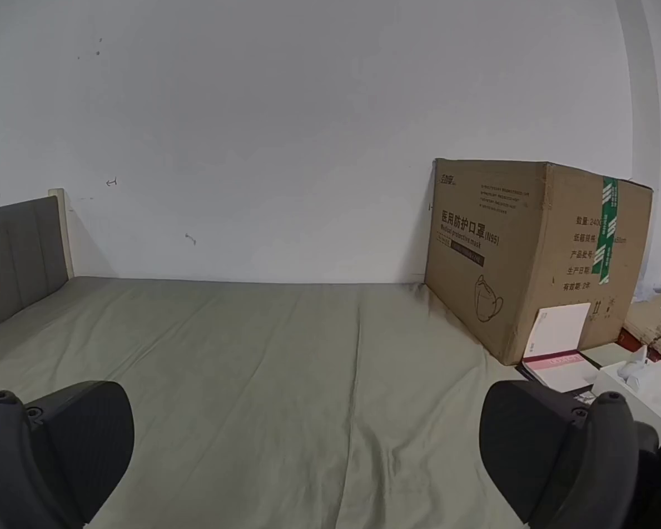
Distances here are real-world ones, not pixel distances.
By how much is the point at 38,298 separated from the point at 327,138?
4.007 ft

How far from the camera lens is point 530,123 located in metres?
1.07

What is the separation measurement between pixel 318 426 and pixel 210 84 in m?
1.09

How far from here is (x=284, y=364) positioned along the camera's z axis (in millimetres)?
691

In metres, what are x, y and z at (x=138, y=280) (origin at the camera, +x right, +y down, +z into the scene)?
(-0.744, 0.073, 1.079)

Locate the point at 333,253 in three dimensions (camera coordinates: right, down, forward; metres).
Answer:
(0.011, -0.039, 1.181)

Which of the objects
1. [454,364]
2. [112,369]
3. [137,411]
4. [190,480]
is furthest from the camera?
[454,364]

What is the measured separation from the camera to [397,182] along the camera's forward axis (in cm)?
113.3

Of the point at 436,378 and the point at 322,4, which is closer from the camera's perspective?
the point at 436,378

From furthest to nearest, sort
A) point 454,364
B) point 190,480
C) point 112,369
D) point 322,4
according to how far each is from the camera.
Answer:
1. point 322,4
2. point 454,364
3. point 112,369
4. point 190,480

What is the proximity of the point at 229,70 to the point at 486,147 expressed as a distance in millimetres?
1009

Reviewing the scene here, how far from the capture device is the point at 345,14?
90.5 cm

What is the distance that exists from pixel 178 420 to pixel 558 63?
71.94 inches

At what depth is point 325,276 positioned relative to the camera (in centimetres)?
120.2

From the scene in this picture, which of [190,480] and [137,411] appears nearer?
[190,480]

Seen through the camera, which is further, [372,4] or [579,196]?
[372,4]

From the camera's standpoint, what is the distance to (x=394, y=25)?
93.3cm

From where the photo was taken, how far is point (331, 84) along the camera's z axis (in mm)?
992

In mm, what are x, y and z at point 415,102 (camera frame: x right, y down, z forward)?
(324, -589, 1038)

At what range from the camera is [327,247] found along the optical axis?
117.1 centimetres

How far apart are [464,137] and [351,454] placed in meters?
1.11

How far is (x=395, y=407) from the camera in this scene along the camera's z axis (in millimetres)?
570

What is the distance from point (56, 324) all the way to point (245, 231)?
2.363 feet
